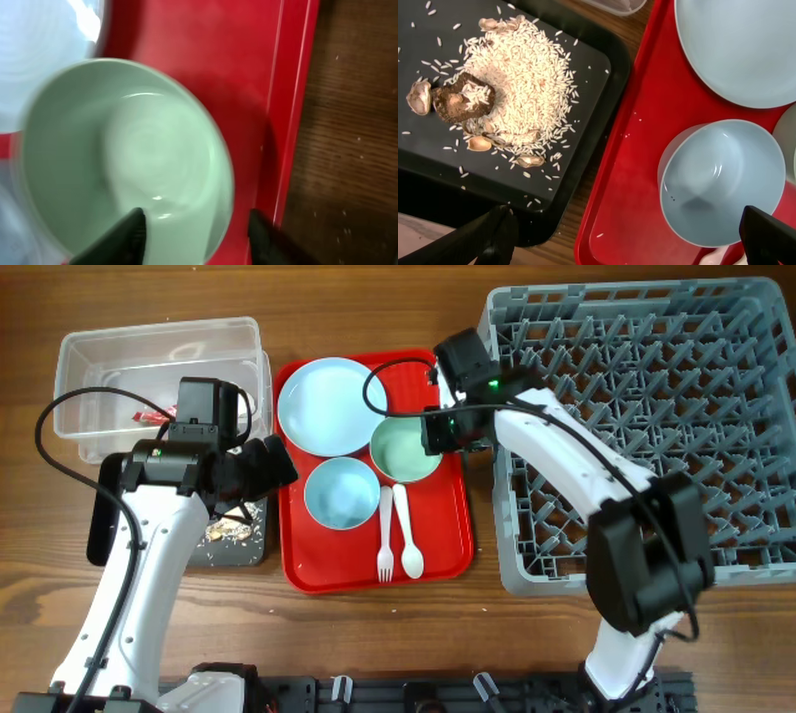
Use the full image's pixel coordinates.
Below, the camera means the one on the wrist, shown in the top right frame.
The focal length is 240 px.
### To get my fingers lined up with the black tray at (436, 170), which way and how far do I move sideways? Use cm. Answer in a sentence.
Taken left-right from the claw, the black tray at (436, 170) is located 16.8 cm left.

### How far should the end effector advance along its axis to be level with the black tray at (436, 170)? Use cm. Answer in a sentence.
Ignoring sideways offset, the black tray at (436, 170) is ahead of the fingertips along the gripper's pointing direction by 10.1 cm.

